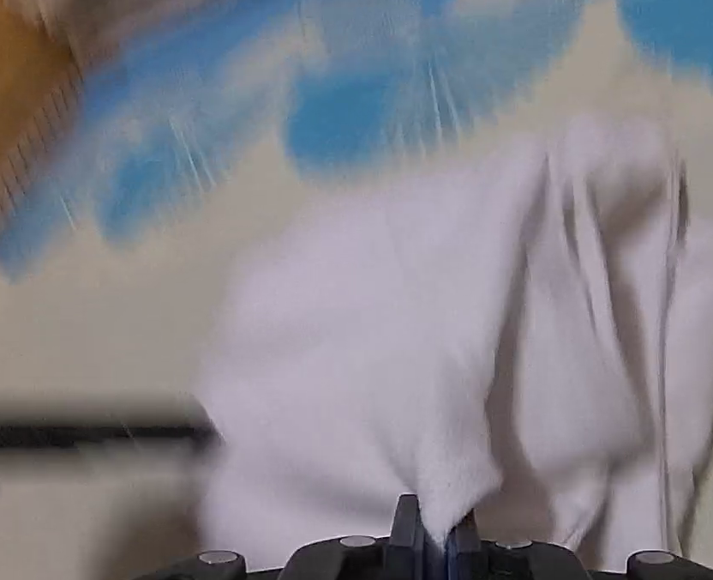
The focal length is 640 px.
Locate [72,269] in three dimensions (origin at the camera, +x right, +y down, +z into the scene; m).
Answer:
(-0.322, -0.029, 0.677)

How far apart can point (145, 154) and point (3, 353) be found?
0.957 feet

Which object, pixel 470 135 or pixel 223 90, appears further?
pixel 223 90

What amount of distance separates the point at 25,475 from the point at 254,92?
1.430ft

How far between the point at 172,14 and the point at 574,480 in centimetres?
109.7

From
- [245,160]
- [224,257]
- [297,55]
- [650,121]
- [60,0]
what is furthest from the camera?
[60,0]

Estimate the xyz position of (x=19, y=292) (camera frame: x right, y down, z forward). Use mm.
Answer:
(-446, -8, 765)

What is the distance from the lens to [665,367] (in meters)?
0.199

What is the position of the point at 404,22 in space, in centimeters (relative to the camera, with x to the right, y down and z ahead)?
(3.8, -25.0, 56.2)

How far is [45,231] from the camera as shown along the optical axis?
0.820 metres

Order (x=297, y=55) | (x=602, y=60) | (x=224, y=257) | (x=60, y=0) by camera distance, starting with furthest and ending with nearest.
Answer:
(x=60, y=0)
(x=297, y=55)
(x=224, y=257)
(x=602, y=60)

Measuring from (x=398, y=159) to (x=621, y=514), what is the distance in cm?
31.3

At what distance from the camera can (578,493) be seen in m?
0.172

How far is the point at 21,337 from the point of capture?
2.213ft

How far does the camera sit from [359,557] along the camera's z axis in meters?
0.099

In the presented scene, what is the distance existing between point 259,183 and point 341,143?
0.267ft

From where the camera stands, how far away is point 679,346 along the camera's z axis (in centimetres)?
20.2

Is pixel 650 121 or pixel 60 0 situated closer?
pixel 650 121

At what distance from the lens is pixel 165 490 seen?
380mm

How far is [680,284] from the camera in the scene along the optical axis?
21.6 centimetres

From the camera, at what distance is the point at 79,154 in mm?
925

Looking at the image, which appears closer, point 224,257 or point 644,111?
point 644,111

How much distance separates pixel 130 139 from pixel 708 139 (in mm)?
713
